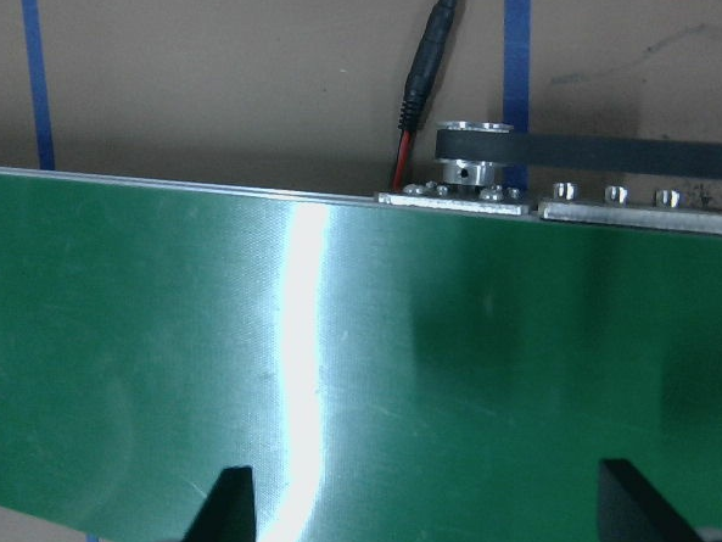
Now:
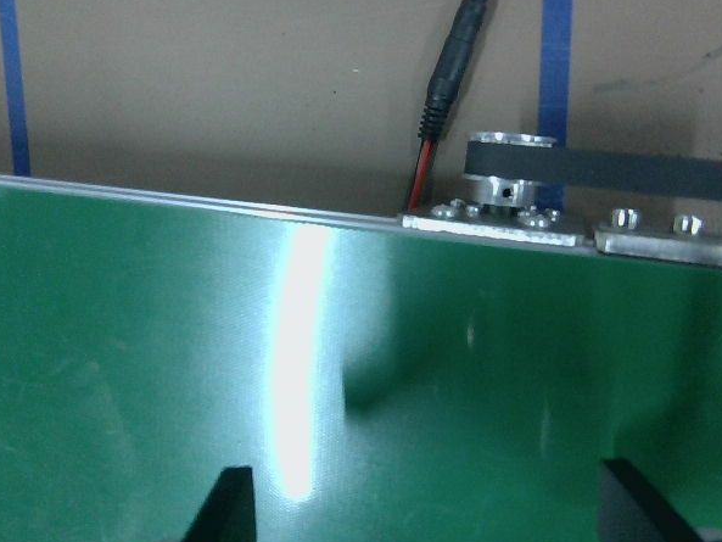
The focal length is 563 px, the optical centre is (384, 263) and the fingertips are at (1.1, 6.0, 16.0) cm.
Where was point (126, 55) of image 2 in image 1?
[137, 60]
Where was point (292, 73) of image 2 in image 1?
[287, 74]
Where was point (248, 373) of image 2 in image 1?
[258, 351]
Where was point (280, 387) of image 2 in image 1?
[288, 364]
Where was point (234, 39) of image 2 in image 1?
[234, 44]
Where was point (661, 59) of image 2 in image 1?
[609, 53]
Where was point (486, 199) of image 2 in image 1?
[454, 179]
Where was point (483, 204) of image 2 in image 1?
[452, 183]
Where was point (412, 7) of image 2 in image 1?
[390, 14]
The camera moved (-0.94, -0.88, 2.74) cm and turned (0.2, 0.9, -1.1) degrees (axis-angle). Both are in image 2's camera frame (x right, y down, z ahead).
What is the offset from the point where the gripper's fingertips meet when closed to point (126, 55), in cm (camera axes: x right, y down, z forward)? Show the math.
Match in image 1: (137, 60)
Lens distortion: small
Without the rotation = (137, 60) rotated by (-0.2, -0.9, 1.1) degrees = (131, 56)
Disparity in x = 131 - 126 = 5 px, too small to triangulate
Estimated depth: about 24.5 cm
Right of the camera = (x - centre x) * depth / focal length = (126 - 384) * 24.5 / 563 = -11.2 cm
Down from the camera = (y - centre y) * depth / focal length = (55 - 263) * 24.5 / 563 = -9.1 cm
From the fingertips = (right, down, depth) - fingertips = (-11.2, -9.1, 24.5) - (1.1, 6.0, 16.0) = (-12.3, -15.1, 8.5) cm
Is that point where the fingertips would close? no
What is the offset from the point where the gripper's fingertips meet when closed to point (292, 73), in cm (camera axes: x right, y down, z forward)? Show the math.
Match in image 1: (287, 74)
Lens distortion: small, but there's too little parallax to triangulate reliably
Estimated depth: about 22.6 cm
Right of the camera = (x - centre x) * depth / focal length = (292 - 384) * 22.6 / 563 = -3.7 cm
Down from the camera = (y - centre y) * depth / focal length = (73 - 263) * 22.6 / 563 = -7.6 cm
From the fingertips = (right, down, depth) - fingertips = (-3.7, -7.6, 22.6) - (1.1, 6.0, 16.0) = (-4.8, -13.6, 6.6) cm
Is that point where the fingertips would close? no
